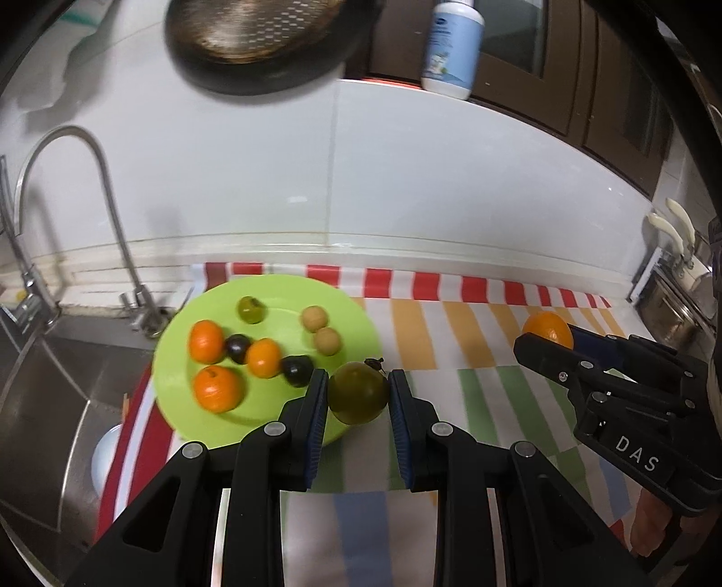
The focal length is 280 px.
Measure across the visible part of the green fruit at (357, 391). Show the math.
Real size ≈ 2.7 cm
Endpoints: (352, 361), (364, 423)
Size in the image = √((364 − 352)² + (423 − 361)²) = 63 px
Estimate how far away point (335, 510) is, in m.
0.16
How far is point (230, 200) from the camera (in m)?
0.29
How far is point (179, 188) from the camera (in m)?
0.27
